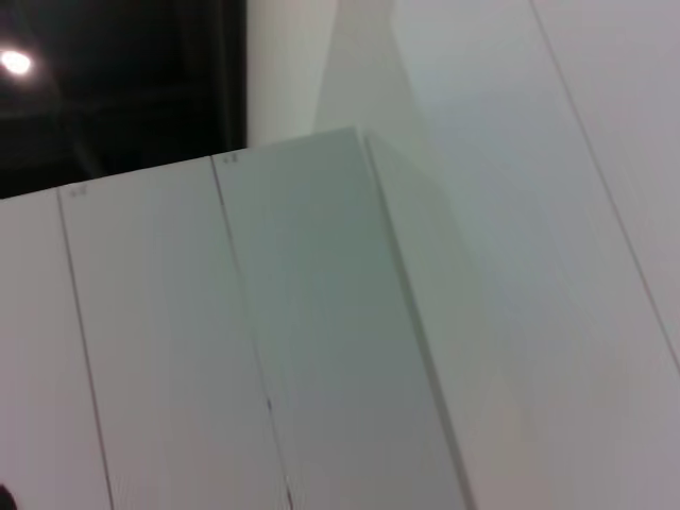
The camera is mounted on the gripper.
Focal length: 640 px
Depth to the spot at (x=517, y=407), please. 97.3 cm
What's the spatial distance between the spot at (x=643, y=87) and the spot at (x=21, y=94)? 545.4 cm
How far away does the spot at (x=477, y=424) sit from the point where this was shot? 113.6 cm
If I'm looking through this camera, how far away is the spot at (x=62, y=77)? 510.7 cm
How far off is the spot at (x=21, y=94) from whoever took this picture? 512.6 cm
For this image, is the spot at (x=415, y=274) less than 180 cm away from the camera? yes
